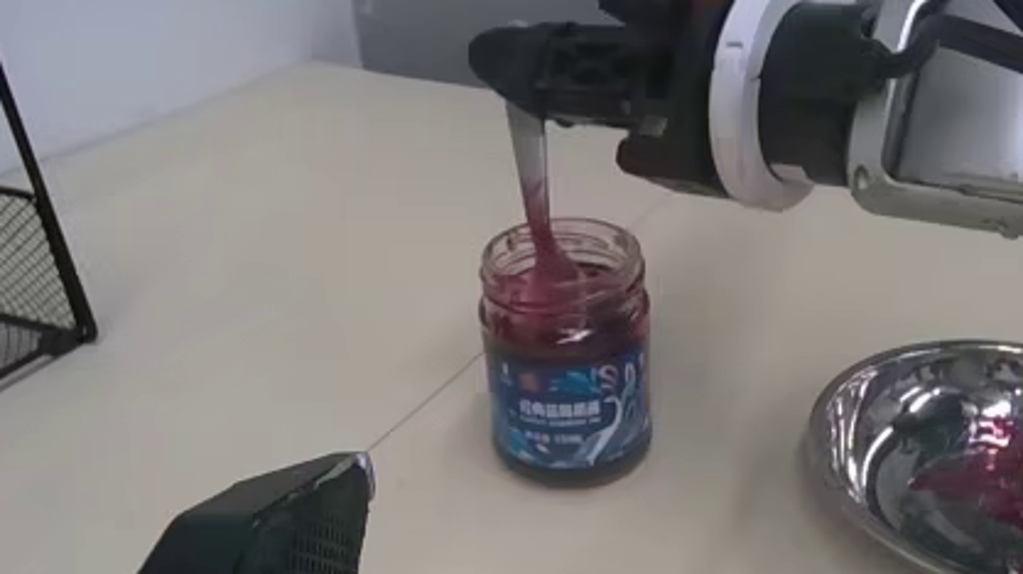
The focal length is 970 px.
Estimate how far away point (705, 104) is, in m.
0.257
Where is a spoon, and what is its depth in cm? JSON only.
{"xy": [531, 197], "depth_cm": 33.2}
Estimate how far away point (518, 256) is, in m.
0.305
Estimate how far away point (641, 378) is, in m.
0.328
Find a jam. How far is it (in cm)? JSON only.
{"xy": [565, 307], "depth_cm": 29.9}
